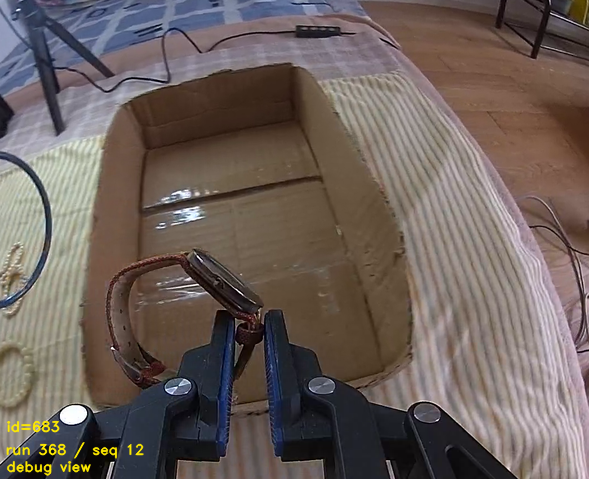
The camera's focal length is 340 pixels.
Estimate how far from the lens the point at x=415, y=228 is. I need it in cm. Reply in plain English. The depth at the point at x=415, y=228 is 25.3cm.
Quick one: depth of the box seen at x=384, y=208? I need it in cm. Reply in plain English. The z-distance from the camera to the box seen at x=384, y=208 is 19.1cm.
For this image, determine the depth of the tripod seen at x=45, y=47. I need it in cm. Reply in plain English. From the look of it, the tripod seen at x=45, y=47 is 30.1cm from the camera.
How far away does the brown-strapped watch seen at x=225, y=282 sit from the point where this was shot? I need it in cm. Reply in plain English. The z-distance from the camera to the brown-strapped watch seen at x=225, y=282 is 10.9cm.
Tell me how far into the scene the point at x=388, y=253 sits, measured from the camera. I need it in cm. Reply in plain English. Looking through the camera, the point at x=388, y=253 is about 18.9cm away.
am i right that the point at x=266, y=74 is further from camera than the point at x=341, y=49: No.
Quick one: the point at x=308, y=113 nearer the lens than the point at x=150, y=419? No.
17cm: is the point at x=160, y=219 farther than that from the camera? Yes.
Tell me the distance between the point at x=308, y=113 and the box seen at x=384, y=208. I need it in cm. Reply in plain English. Between the point at x=308, y=113 and the box seen at x=384, y=208, the distance is 13.1cm.
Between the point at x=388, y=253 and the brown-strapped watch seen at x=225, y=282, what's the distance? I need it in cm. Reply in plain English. The segment joining the point at x=388, y=253 and the brown-strapped watch seen at x=225, y=282 has a length of 11.0cm.
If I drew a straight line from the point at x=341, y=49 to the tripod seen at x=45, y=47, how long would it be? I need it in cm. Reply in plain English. As the crow flies, the point at x=341, y=49 to the tripod seen at x=45, y=47 is 39.8cm.
